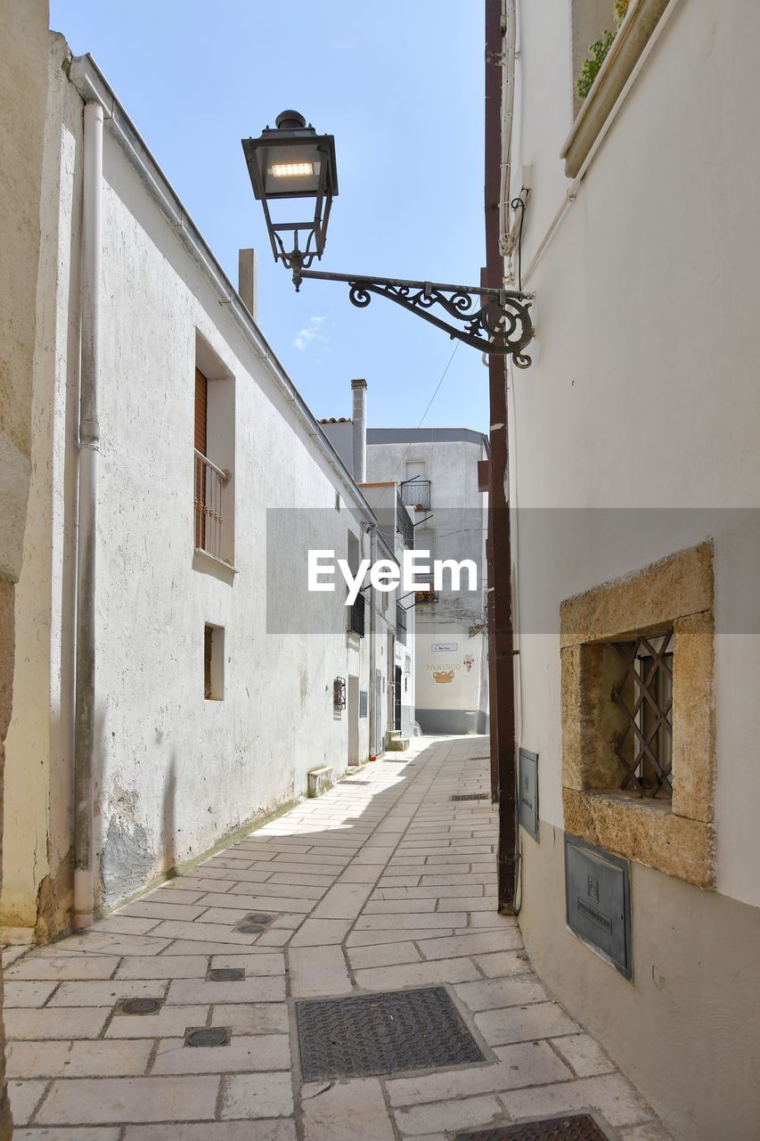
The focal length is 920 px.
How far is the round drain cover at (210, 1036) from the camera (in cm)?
361.7
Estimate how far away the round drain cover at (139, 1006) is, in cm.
393.8
